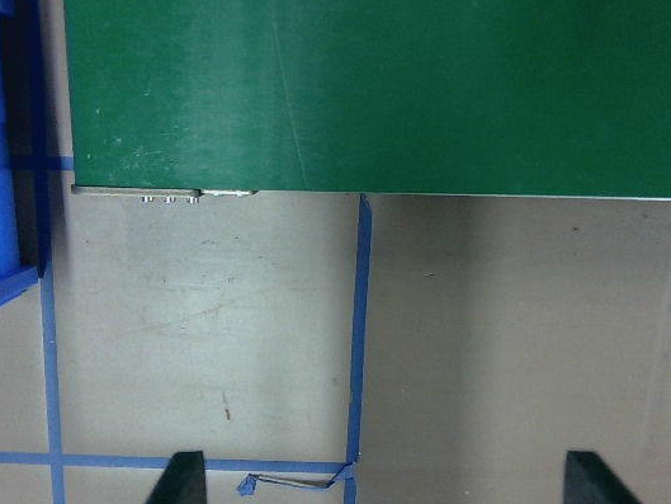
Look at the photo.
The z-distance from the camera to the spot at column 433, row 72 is 14.0 inches.
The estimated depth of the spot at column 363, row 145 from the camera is 14.3 inches.
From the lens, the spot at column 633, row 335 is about 18.2 inches away.
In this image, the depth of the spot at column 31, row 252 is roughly 17.5 inches.
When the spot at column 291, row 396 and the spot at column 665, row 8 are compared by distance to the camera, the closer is the spot at column 665, row 8.
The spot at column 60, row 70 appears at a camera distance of 16.6 inches.
